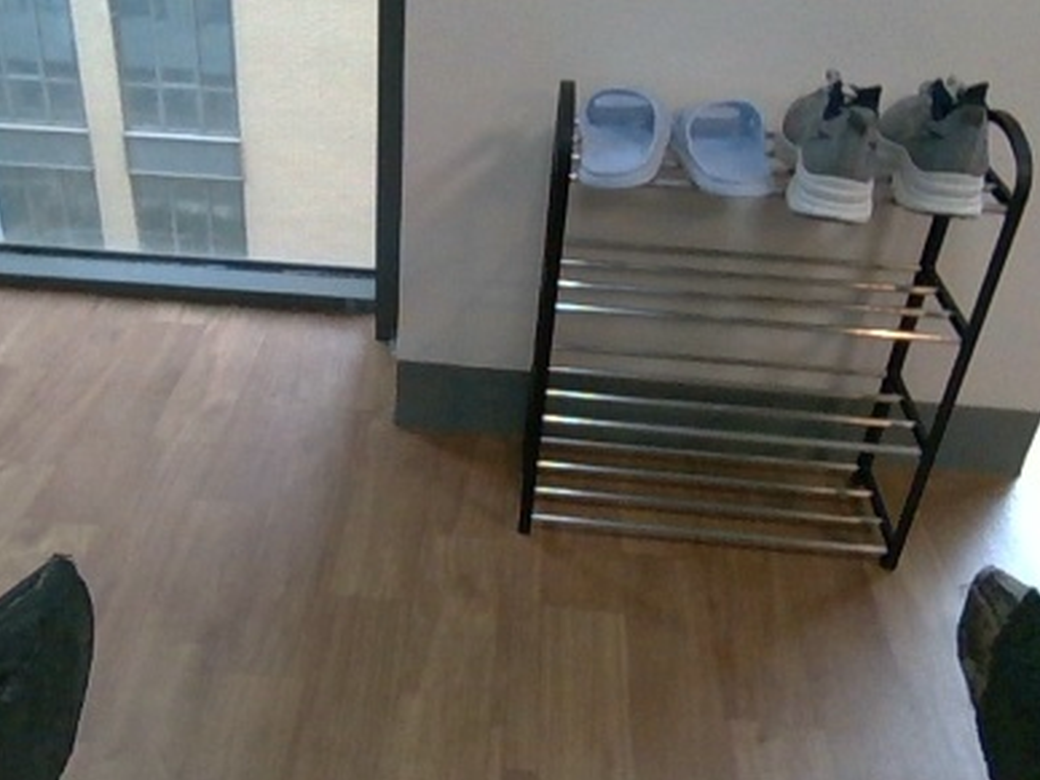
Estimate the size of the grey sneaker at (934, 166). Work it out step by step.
Physical size ≈ 13.3 cm
Endpoints: (934, 81), (934, 213)
Apparent size = 213 − 81 = 132 px
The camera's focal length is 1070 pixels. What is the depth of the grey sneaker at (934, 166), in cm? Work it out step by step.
Distance from the camera = focal length × physical size ÷ apparent size = 1070 × 13.3 ÷ 132 = 107.8 cm
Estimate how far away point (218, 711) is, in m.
1.113
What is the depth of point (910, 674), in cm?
113.0
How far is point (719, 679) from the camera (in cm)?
113.2
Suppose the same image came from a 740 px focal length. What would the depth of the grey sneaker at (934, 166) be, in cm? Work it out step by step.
Distance from the camera = focal length × physical size ÷ apparent size = 740 × 13.3 ÷ 132 = 74.6 cm
